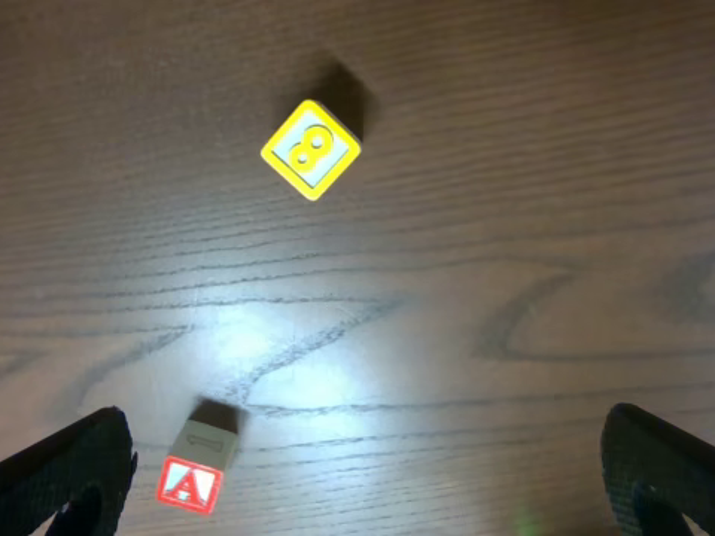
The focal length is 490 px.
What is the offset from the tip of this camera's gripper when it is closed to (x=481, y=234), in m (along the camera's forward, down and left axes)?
(0.137, -0.051, -0.060)

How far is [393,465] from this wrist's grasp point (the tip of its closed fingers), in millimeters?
197

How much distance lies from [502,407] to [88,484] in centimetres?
22.1

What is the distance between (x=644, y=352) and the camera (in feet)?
0.819

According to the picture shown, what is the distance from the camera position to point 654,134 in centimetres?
21.6

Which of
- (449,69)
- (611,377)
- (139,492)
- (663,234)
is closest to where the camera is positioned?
(449,69)

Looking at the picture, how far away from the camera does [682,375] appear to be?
0.832ft

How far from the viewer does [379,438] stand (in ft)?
0.882

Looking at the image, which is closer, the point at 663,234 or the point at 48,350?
the point at 663,234

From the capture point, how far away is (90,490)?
0.084m

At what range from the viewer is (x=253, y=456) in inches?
10.79

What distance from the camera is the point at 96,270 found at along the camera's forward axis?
0.241 meters

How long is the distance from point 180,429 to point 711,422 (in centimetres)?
29.2

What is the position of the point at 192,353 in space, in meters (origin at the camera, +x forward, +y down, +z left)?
(0.254, 0.045, 0.086)

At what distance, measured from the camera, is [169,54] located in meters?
0.209

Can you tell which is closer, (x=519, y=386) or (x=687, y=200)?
(x=687, y=200)

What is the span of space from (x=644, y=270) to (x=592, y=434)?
0.096 meters

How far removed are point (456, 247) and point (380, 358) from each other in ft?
0.229

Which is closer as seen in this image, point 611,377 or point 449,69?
point 449,69

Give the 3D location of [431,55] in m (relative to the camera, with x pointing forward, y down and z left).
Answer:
(0.208, -0.092, -0.032)

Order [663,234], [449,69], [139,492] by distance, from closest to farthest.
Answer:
[449,69]
[663,234]
[139,492]

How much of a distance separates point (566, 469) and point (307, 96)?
24.5 cm

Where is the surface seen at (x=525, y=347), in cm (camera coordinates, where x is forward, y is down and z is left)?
(25.0, 4.1, -8.7)

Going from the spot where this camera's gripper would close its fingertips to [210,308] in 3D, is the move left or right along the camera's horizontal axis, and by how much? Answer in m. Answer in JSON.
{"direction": "left", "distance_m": 0.075}

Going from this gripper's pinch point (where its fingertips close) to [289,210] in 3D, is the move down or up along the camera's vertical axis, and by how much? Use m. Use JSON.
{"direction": "up", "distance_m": 0.062}

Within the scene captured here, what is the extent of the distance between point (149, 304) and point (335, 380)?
0.340 feet

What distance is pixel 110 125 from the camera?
21.9 centimetres
